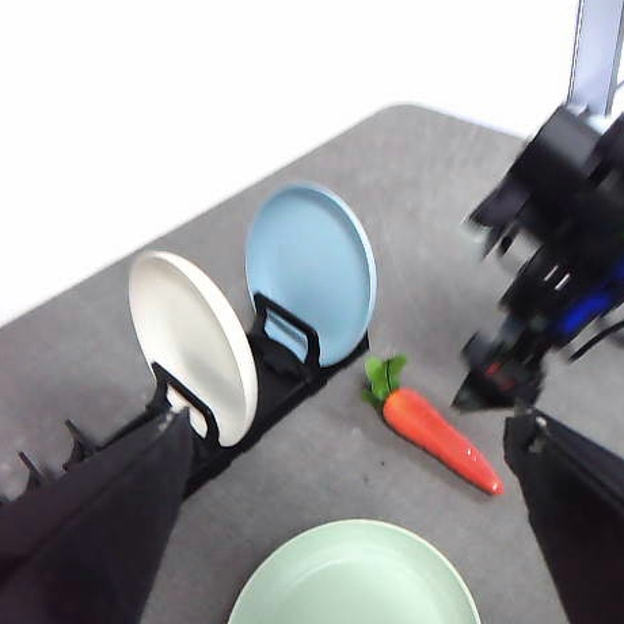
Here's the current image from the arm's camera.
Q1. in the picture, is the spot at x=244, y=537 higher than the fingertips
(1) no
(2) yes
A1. (1)

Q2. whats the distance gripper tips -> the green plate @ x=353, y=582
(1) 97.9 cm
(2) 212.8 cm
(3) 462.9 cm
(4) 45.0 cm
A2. (4)

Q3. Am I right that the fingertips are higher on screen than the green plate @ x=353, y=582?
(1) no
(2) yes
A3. (2)

